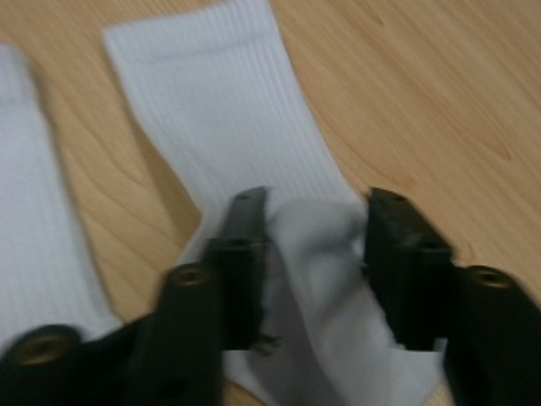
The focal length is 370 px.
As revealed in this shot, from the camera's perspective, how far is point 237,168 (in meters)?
0.138

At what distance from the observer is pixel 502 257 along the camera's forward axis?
0.166 meters

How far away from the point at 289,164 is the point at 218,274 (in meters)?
0.083

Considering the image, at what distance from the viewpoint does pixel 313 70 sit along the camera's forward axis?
174 mm

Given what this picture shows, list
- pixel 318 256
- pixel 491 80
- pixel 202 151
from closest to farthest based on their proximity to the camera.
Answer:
1. pixel 318 256
2. pixel 202 151
3. pixel 491 80

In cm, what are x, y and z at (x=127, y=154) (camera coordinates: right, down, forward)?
(-5.3, -1.8, 13.8)

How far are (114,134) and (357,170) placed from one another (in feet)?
0.329

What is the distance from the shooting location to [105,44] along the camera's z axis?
15.1 cm

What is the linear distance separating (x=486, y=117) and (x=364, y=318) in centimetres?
14.4

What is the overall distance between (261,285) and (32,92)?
10.8cm

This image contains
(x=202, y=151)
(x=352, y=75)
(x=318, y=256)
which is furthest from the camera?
(x=352, y=75)

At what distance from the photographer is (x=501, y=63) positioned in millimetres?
214

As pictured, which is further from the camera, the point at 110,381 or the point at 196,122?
the point at 196,122

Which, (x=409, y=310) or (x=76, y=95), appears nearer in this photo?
(x=409, y=310)

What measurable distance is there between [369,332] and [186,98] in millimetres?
107

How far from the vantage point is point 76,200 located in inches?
5.05

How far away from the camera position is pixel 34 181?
0.121 m

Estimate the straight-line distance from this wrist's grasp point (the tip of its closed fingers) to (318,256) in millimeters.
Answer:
11

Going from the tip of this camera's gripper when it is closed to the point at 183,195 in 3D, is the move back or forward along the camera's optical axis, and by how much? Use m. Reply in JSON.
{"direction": "forward", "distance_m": 0.024}

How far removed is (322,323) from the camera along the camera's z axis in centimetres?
10.6

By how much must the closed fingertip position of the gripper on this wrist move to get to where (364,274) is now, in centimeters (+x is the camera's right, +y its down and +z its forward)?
(1.9, 1.7, 0.9)

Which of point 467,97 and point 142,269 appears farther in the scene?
point 467,97

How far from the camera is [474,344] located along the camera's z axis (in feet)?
0.177

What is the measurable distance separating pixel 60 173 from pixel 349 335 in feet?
0.360

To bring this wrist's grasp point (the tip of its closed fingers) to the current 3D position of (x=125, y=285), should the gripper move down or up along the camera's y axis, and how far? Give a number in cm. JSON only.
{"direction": "down", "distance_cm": 2.1}

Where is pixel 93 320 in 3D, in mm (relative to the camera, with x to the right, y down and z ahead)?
(-55, 37, 116)

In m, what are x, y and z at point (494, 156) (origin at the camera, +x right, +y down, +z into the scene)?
(0.116, -0.024, 0.186)
